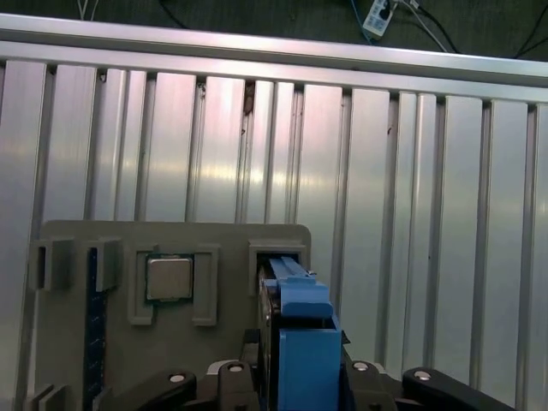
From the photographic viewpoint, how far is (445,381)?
103mm

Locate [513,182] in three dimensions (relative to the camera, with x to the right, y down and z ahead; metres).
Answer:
(0.203, -0.022, 0.283)

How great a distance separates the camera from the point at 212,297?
0.252 m

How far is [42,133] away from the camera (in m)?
0.270

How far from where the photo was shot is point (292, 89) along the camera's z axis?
278mm

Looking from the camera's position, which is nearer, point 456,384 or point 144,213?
point 456,384

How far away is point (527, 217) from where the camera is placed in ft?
0.932

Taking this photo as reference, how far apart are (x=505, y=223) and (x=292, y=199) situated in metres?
0.180

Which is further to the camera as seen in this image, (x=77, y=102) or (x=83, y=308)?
(x=77, y=102)

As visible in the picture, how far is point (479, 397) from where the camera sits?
3.72 inches

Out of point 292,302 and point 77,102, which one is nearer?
point 292,302

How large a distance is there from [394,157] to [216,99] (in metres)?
0.154

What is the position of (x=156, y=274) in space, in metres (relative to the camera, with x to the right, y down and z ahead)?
(-0.084, 0.047, 0.245)

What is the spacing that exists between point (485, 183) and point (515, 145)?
0.135 ft

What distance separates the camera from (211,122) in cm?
27.4

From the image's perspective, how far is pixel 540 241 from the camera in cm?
28.2

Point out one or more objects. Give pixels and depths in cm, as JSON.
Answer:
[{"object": "blue bracket", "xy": [306, 368], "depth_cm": 11.0}]

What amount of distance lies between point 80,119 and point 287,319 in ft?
0.807
